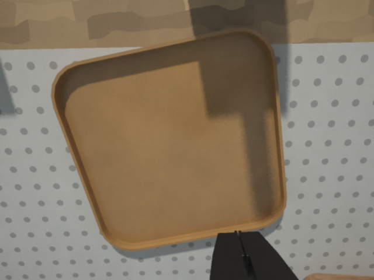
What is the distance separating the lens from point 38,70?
0.176m

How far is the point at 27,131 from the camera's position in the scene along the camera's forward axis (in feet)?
0.624

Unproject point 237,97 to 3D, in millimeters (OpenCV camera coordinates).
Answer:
(41, -34, 182)

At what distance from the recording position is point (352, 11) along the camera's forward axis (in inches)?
6.60

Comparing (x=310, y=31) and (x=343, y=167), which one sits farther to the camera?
(x=343, y=167)

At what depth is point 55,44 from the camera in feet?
0.561

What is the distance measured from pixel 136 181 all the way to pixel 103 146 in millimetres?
43

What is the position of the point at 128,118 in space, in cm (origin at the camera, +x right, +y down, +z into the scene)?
(-4.8, -1.8, 18.5)

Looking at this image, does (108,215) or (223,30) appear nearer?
(223,30)

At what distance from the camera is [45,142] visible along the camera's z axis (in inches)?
7.61

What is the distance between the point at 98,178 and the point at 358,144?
0.766ft

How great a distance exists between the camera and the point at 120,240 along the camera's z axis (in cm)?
22.0

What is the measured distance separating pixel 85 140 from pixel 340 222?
0.828ft

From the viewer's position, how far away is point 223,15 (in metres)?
0.167

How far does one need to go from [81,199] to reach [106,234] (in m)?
0.040

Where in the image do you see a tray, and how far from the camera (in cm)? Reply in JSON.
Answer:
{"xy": [177, 137], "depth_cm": 19.1}

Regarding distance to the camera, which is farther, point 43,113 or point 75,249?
point 75,249

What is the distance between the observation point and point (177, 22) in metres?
0.168
